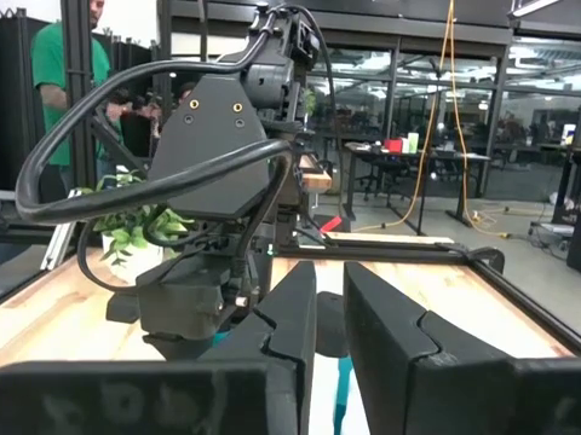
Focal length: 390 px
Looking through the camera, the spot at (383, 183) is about 4.35 m away.
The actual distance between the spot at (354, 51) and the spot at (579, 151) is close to 2.38 m.
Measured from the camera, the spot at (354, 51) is 4.24 m away.
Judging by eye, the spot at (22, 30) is 3.15 m from the camera.
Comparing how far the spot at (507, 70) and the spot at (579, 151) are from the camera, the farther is the spot at (507, 70).
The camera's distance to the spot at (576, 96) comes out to 4.24 m.
